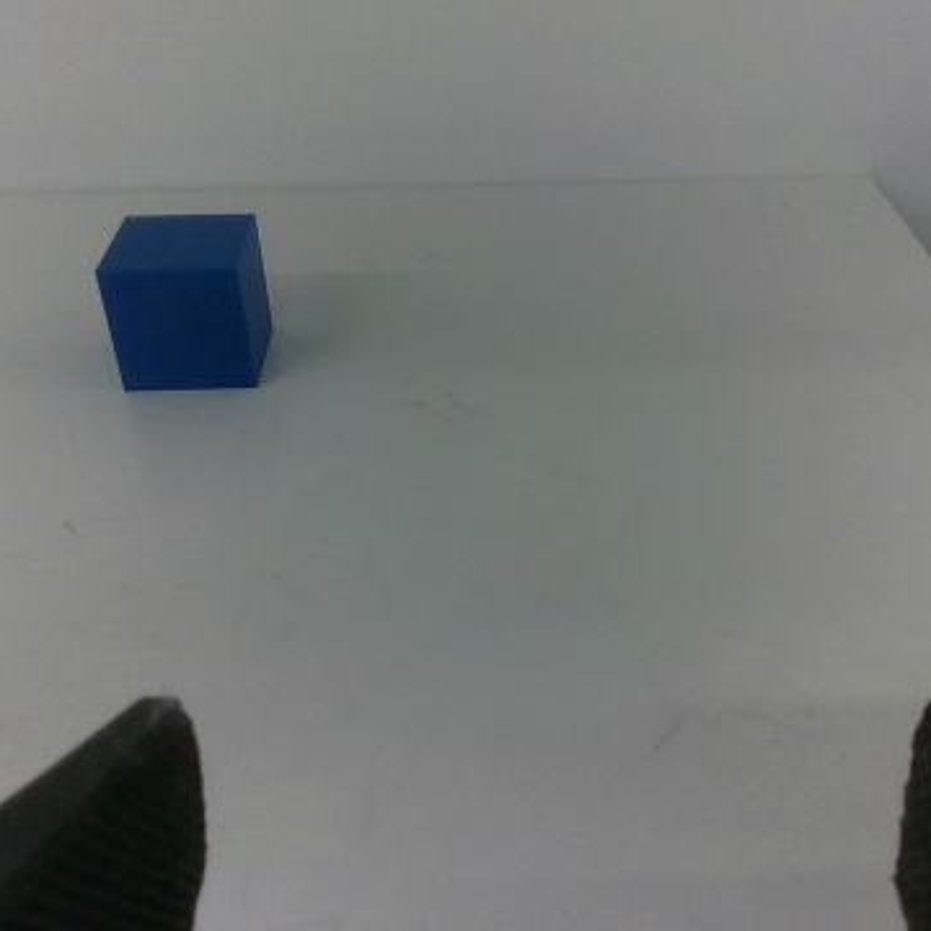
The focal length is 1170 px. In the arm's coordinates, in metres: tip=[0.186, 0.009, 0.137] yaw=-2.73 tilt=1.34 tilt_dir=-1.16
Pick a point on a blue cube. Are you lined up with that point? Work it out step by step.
Blue cube: at (187, 301)
Going straight down, the gripper lands: below the picture
Offset right in the picture ≈ -0.122 m
Offset up in the picture ≈ 0.312 m
Picture right, in the arm's axes = (cos(yaw), sin(yaw)) = (cos(-2.73), sin(-2.73)) = (-0.916, -0.400)
Picture up, in the arm's axes = (-sin(yaw), cos(yaw)) = (0.400, -0.916)
Move = offset right × picture right + offset up × picture up = -0.122 × (-0.916, -0.400) + 0.312 × (0.400, -0.916) = (0.237, -0.237) m
New position = tip + move = (0.186, 0.009) + (0.237, -0.237) = (0.423, -0.228) m
Length of the move = √(0.237² + (-0.237)²) = 0.335 m
Lined up (within 0.02 m)? 0.335 ≥ 0.02, so no
